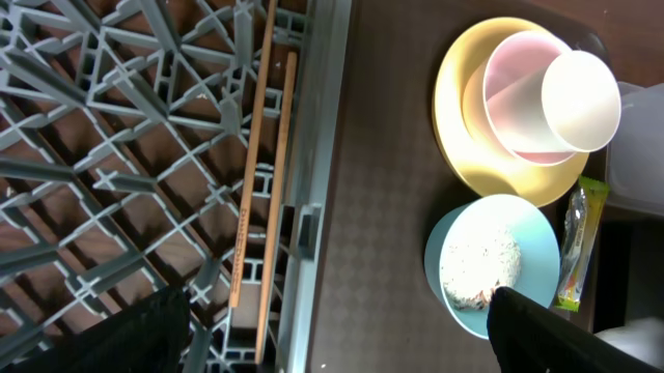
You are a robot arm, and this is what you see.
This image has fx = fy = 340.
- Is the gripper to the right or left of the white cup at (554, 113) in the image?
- left
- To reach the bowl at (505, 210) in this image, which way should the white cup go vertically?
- down
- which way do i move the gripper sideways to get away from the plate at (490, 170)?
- left
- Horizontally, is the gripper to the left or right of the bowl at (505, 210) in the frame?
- left
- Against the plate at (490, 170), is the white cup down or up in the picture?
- up
